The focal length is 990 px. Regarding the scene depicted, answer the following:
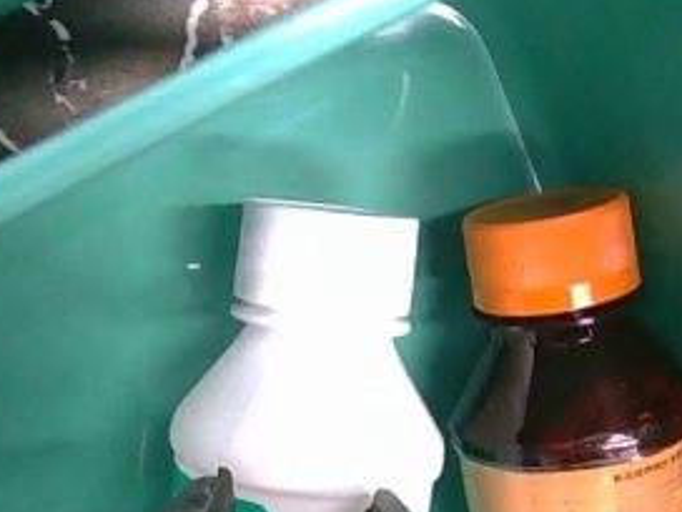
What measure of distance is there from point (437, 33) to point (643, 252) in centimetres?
5.5

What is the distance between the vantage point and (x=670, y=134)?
0.512 feet

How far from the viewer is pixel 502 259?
16.6 centimetres

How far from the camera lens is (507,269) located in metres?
0.166

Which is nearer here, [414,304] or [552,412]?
[552,412]

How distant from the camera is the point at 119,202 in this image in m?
0.175

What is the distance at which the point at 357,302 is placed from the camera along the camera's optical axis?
0.506ft

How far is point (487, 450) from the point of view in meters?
0.169

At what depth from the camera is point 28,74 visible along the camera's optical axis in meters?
0.169

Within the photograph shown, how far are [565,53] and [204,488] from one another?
95 millimetres

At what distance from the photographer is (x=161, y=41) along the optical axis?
0.576 feet

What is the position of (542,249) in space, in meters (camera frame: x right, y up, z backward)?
(0.033, 0.001, -0.163)

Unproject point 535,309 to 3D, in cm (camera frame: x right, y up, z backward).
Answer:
(3.2, -0.9, -16.5)

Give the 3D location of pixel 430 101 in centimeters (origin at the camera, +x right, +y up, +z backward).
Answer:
(1.6, 2.8, -19.0)

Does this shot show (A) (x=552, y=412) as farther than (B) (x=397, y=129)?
No

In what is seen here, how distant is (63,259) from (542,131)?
0.299 feet

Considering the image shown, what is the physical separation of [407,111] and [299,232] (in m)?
0.045

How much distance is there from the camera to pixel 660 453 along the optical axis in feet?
0.535

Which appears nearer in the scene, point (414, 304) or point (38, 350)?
point (38, 350)

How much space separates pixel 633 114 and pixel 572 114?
0.017 meters
